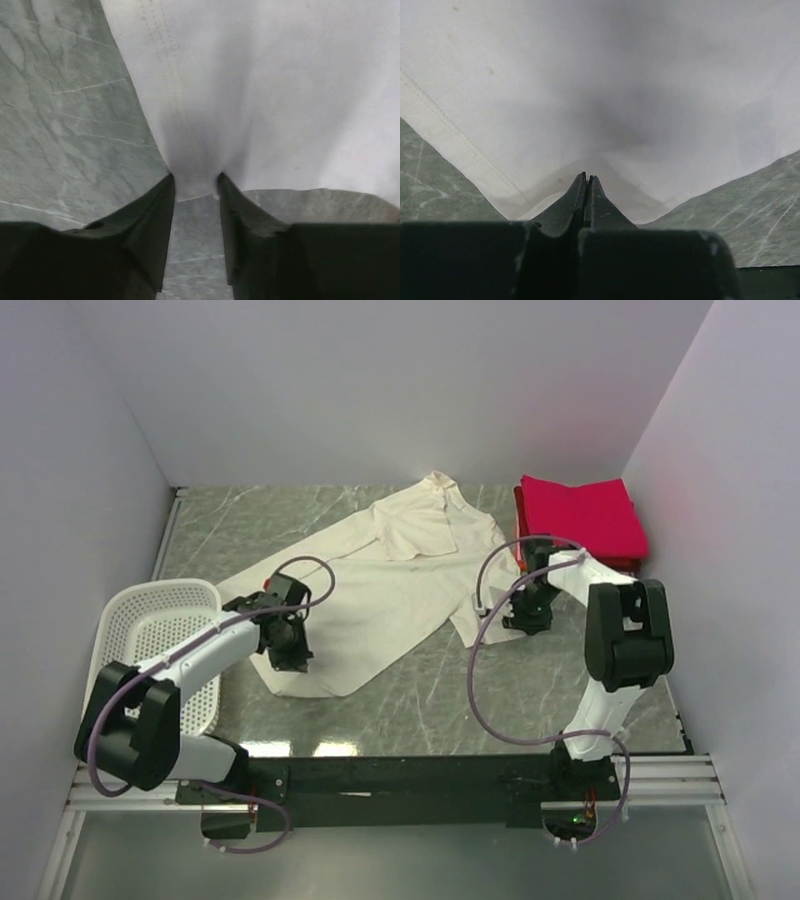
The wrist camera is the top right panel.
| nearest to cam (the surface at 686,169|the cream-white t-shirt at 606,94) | the cream-white t-shirt at 606,94 |
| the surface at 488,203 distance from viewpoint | 18.8 cm |
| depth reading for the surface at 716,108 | 16.7 cm |
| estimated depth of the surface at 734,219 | 25.0 cm |
